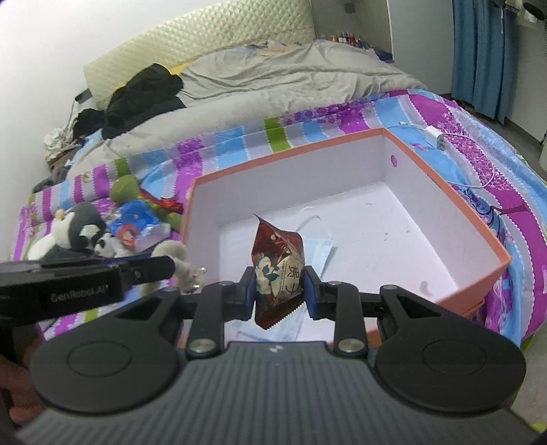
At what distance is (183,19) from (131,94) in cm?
99.7

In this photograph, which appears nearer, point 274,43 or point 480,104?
point 274,43

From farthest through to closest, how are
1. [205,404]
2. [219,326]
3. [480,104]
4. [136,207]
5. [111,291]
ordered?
[480,104] > [136,207] > [111,291] > [219,326] > [205,404]

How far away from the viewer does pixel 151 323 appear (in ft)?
0.203

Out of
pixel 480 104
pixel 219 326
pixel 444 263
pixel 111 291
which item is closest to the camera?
pixel 219 326

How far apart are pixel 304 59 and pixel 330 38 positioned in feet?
3.232

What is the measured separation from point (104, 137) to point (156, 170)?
22.84 inches

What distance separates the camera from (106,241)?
451 millimetres

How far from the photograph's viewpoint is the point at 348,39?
1586 mm

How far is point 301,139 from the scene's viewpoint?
0.635 meters

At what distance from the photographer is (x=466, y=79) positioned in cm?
151.6

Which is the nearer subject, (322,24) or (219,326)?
(219,326)

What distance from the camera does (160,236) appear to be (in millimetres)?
441

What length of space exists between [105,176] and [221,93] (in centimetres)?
53.4

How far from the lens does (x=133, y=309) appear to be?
0.232 feet

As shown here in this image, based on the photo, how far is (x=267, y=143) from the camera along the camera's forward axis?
0.643m

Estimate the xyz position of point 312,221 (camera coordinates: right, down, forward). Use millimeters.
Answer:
(60, 17, 433)

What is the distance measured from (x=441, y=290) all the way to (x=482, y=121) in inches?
82.26

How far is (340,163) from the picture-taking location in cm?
42.8

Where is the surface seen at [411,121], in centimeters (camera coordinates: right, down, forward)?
(36.1, -24.2, 58.6)

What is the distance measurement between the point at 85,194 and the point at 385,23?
6.628 ft

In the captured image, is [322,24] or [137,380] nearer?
[137,380]

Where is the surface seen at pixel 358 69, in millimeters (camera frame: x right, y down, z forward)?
(300, -530, 808)
